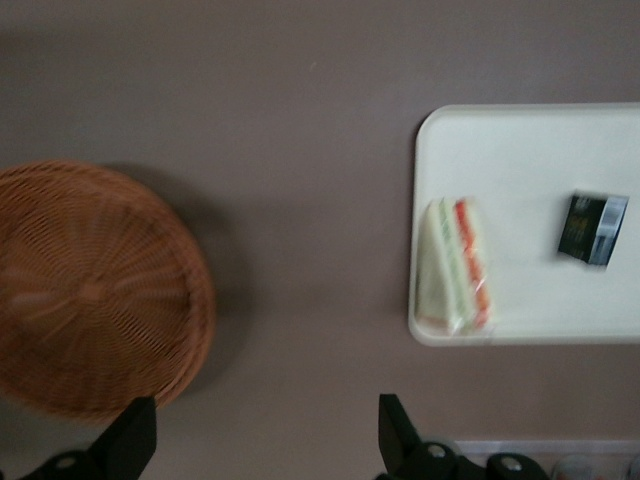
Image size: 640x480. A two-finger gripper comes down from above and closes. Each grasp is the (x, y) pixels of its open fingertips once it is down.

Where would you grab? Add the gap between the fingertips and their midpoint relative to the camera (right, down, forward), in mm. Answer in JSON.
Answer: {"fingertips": [[425, 287], [493, 280]], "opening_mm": 76, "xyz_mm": [153, 44, 433]}

